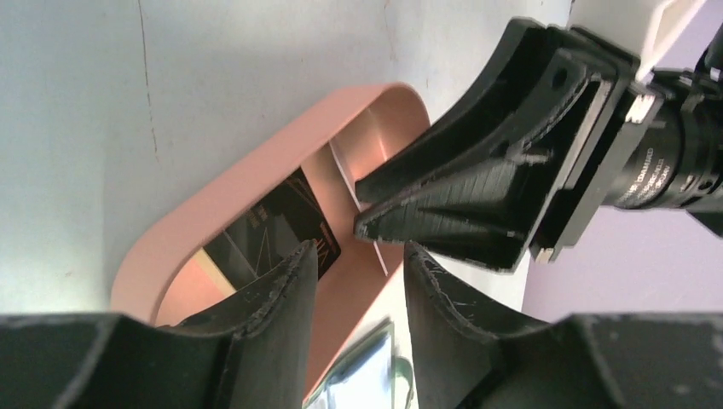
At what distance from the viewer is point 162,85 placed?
144 mm

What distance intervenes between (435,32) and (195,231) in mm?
256

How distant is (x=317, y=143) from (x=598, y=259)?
686 mm

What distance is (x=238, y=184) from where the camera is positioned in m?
0.145

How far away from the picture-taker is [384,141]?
0.250 metres

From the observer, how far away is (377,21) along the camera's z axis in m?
0.239

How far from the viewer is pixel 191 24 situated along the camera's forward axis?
0.489 ft

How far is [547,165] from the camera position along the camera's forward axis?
0.149 meters

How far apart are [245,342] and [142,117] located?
0.395ft

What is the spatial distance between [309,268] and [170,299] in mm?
72

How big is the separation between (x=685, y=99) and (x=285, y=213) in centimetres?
19.3

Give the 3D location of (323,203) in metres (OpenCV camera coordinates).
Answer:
(-0.024, -0.002, 0.217)

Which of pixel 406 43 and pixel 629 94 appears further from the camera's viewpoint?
pixel 406 43

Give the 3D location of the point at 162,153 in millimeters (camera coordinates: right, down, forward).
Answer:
(-82, -21, 148)

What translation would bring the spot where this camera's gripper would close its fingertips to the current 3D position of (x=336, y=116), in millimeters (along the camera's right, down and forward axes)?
(-11, -60, 21)

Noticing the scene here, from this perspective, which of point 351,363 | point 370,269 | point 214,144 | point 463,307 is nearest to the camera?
point 463,307

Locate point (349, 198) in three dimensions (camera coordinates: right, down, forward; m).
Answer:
(-0.009, -0.005, 0.235)

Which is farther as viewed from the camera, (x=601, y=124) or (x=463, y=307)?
(x=601, y=124)

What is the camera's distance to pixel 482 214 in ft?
0.569

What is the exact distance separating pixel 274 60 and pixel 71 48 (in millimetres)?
84

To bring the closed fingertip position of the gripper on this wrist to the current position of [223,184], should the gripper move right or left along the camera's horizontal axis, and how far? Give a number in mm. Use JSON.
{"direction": "left", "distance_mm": 56}

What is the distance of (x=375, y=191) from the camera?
0.204 meters

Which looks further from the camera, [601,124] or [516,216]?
[516,216]

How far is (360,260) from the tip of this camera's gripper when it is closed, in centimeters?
8.1

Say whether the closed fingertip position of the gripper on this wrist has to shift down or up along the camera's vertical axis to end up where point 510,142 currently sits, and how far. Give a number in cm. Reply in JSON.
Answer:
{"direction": "up", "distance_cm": 4.3}

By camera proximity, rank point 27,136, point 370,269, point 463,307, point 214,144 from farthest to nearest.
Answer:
point 370,269 > point 214,144 > point 27,136 > point 463,307

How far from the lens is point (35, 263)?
0.399 ft
